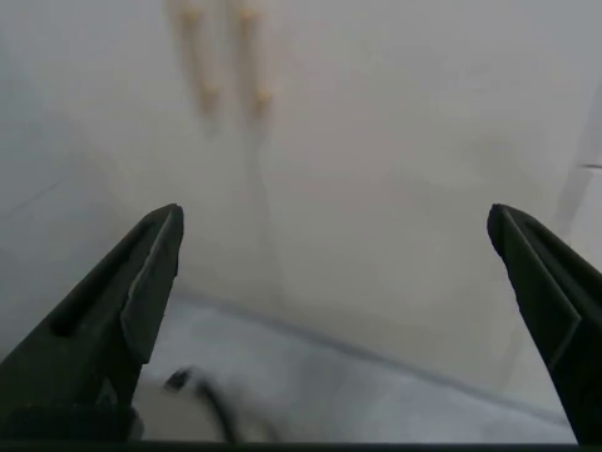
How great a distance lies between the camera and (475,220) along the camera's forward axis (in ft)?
1.509

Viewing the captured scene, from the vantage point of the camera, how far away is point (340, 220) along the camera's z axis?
557 millimetres

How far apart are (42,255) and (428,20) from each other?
0.777 metres

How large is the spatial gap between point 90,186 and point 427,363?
711 mm

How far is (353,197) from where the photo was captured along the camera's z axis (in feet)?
1.714

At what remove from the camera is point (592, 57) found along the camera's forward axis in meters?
0.321

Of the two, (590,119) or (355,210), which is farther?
(355,210)

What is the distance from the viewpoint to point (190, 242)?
798 mm

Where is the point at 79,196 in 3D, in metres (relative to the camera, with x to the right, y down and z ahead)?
(-0.439, -0.059, 0.819)

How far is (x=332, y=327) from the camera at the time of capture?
74.1 centimetres

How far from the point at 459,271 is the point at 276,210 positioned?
0.266 meters

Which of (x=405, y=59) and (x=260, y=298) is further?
(x=260, y=298)

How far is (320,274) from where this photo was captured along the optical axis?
65.4cm

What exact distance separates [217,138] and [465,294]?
396 mm

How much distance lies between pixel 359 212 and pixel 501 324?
0.241m

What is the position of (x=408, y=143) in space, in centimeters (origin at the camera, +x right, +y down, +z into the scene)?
(11.6, -8.9, 43.9)

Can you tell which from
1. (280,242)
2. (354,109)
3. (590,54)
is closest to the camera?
(590,54)

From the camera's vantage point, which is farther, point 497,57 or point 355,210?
point 355,210

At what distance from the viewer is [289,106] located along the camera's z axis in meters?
0.480

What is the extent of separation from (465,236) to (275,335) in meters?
0.543

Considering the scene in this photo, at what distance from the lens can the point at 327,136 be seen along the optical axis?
481 mm

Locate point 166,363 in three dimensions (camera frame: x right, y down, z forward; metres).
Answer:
(-0.296, 0.303, 0.908)

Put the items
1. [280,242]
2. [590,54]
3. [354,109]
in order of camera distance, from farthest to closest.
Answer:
[280,242], [354,109], [590,54]
